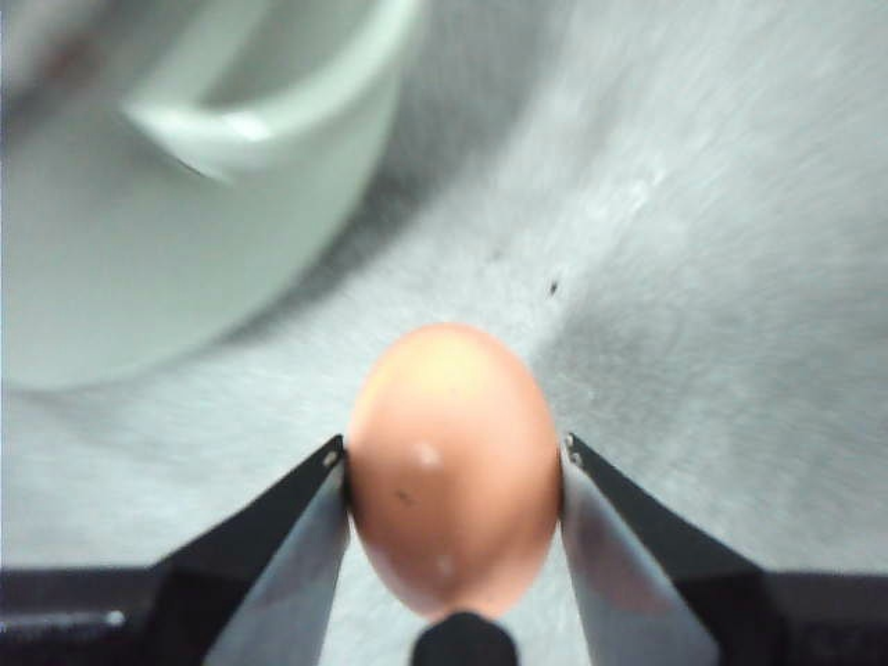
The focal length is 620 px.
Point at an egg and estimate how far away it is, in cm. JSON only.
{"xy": [454, 468], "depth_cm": 10.5}
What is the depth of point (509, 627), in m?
0.216
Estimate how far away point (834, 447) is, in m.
0.216
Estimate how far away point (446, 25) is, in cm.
25.5
